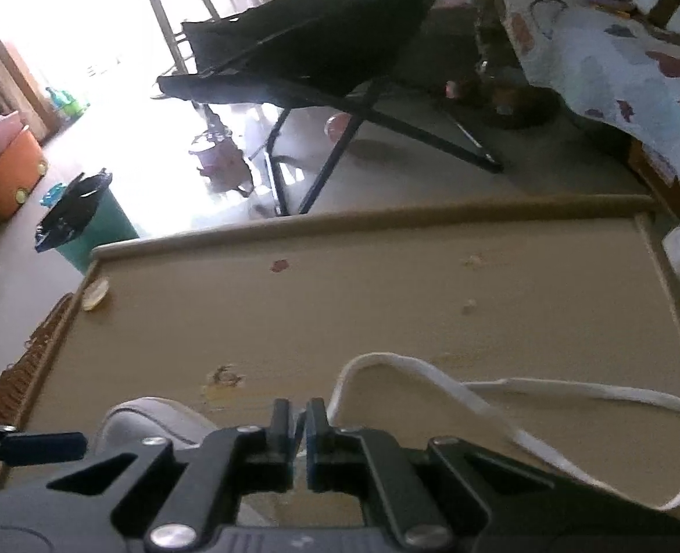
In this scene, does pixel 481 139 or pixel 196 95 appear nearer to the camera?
pixel 196 95

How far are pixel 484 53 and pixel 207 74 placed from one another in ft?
2.60

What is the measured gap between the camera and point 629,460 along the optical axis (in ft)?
0.53

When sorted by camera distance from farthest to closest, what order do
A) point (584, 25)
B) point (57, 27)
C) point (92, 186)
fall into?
point (57, 27)
point (92, 186)
point (584, 25)

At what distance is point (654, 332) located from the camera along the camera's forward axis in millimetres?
199

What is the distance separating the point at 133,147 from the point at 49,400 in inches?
70.92

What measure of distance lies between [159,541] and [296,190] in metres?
1.14

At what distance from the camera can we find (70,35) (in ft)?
8.04

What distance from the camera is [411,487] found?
2.87 inches

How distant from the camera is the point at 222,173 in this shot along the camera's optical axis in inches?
52.44

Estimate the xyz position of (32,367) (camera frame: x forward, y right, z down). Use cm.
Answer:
(76.2, -67.0, 19.0)

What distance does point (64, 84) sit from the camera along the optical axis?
2.58 m

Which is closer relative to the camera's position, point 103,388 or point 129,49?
point 103,388

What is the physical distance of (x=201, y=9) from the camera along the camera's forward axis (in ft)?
5.42

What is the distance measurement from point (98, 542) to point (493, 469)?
0.240ft

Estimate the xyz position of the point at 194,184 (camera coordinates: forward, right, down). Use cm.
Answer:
(137.5, -47.9, -31.3)

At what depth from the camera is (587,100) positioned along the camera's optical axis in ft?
2.39

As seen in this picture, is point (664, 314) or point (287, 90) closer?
point (664, 314)

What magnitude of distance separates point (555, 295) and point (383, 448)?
186 mm

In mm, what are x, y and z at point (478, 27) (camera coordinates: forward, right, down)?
(1049, 407, -712)

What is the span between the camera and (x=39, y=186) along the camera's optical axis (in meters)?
1.91

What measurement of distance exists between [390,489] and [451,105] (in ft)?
4.44

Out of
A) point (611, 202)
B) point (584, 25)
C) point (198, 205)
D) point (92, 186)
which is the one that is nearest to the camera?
point (611, 202)
